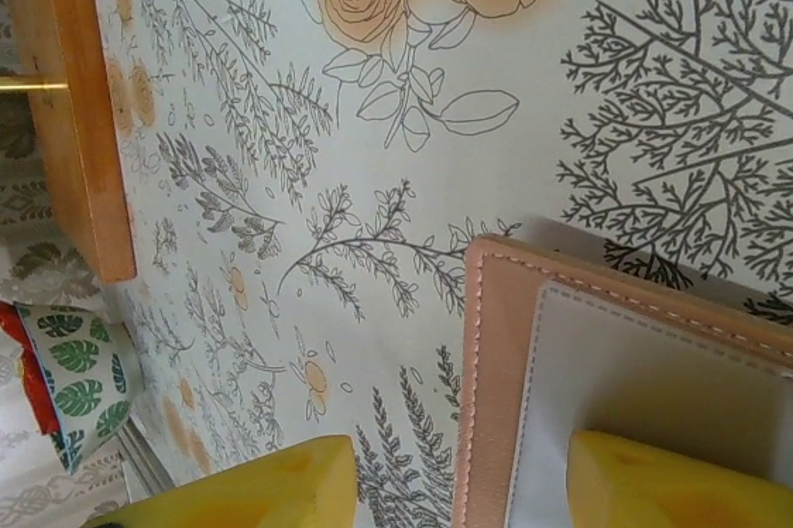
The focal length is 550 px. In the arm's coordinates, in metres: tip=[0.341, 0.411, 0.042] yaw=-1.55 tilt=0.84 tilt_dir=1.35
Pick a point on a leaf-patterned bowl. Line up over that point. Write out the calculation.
Leaf-patterned bowl: at (76, 377)
Going straight down, the gripper lands at: (563, 398)
Gap right in the picture ≈ -0.326 m
Gap up in the picture ≈ -0.100 m (measured in the arm's xy plane; from this camera angle, the point appears above the landing spot)
Picture right, in the arm's axes = (cos(yaw), sin(yaw)) = (cos(-1.55), sin(-1.55)) = (0.021, -1.000)
Picture up, in the arm's axes = (-sin(yaw), cos(yaw)) = (1.000, 0.021)
Move = gap right × picture right + gap up × picture up = -0.326 × (0.021, -1.000) + (-0.100) × (1.000, 0.021) = (-0.107, 0.324) m
New position = tip + move = (0.341, 0.411) + (-0.107, 0.324) = (0.234, 0.735) m
Length of the move = √((-0.107)² + 0.324²) = 0.341 m
Lined up already (within 0.02 m)? 0.341 ≥ 0.02, so no
